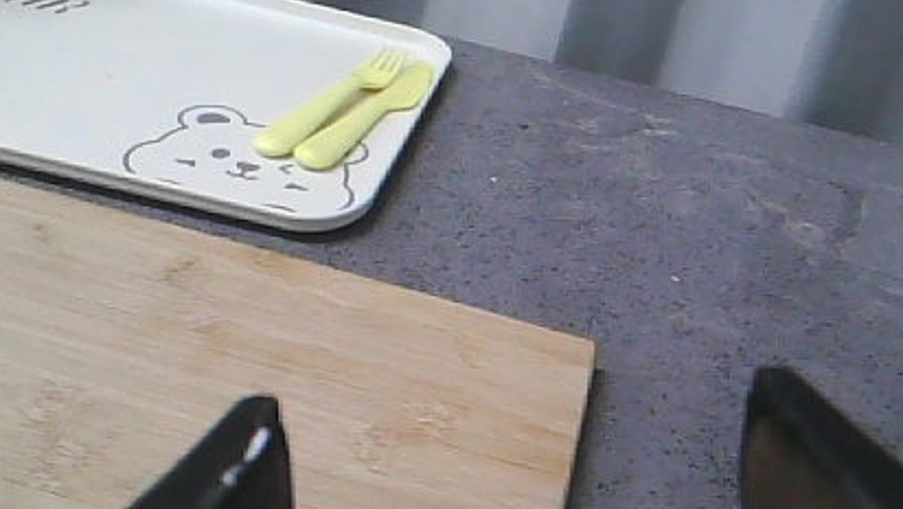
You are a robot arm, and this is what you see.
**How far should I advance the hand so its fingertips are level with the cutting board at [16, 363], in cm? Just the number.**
22.9

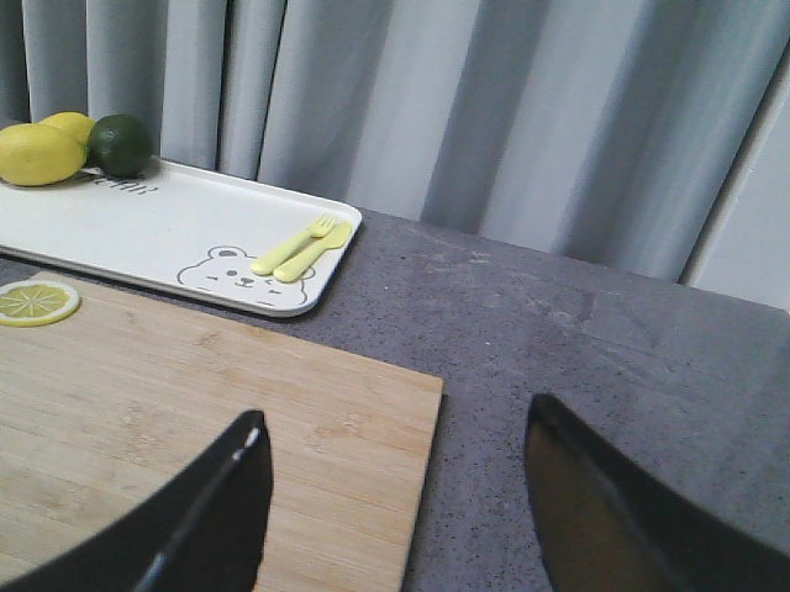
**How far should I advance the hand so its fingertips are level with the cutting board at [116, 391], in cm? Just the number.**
22.9

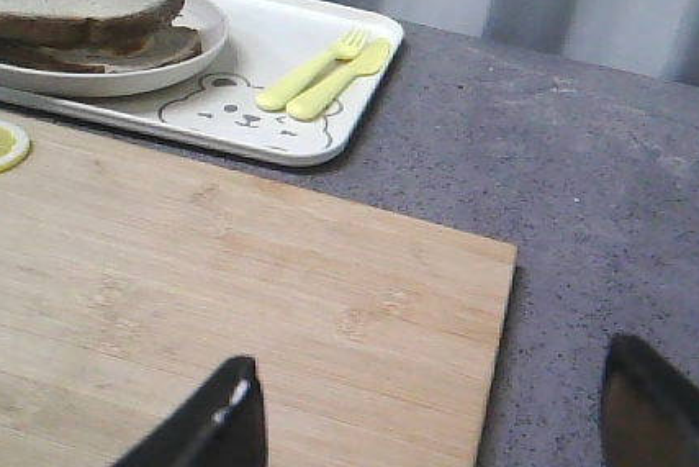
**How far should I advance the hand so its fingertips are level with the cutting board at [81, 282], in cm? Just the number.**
22.7

